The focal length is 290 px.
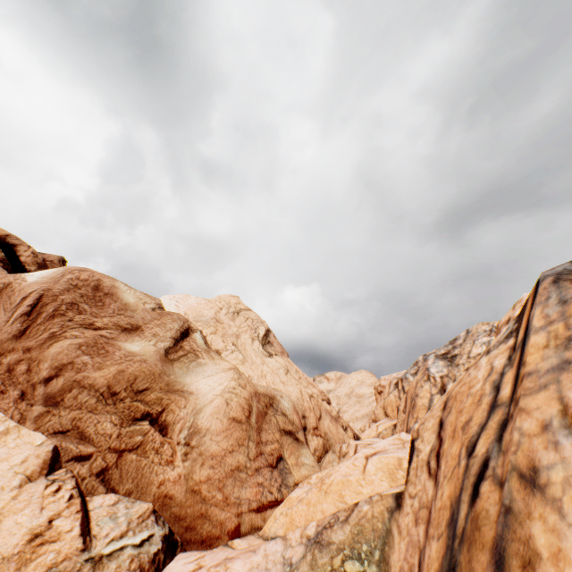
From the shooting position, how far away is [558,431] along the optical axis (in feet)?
8.53

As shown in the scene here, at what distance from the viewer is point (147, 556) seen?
918 centimetres

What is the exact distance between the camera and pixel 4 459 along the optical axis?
958 centimetres

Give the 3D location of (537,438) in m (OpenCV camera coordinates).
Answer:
(2.44, 1.48, 2.78)

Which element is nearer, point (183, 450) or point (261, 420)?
point (183, 450)

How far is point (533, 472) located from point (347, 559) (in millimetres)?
6771

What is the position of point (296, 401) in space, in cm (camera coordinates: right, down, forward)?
(70, 791, 1955)

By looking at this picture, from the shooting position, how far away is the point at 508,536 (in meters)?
2.54

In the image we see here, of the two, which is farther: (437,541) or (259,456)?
(259,456)

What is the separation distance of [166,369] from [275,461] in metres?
6.83

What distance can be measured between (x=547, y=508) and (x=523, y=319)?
329cm

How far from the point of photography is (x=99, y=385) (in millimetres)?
12148

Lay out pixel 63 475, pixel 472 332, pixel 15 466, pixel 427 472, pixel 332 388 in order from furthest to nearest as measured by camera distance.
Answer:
1. pixel 332 388
2. pixel 472 332
3. pixel 63 475
4. pixel 15 466
5. pixel 427 472

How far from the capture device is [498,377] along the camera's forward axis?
4828 mm

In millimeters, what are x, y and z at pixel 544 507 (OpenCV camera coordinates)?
(2138, 1828, 2363)

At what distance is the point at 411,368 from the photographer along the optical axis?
142 feet

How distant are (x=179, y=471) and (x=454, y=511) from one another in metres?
10.8

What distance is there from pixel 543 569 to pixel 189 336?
15.6 m

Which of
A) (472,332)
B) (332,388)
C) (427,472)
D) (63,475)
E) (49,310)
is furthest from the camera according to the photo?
(332,388)

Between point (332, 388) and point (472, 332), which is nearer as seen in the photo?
point (472, 332)

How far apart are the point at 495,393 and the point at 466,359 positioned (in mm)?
21709

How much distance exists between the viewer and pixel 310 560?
7.44 meters

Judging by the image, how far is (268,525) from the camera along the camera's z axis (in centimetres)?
1201
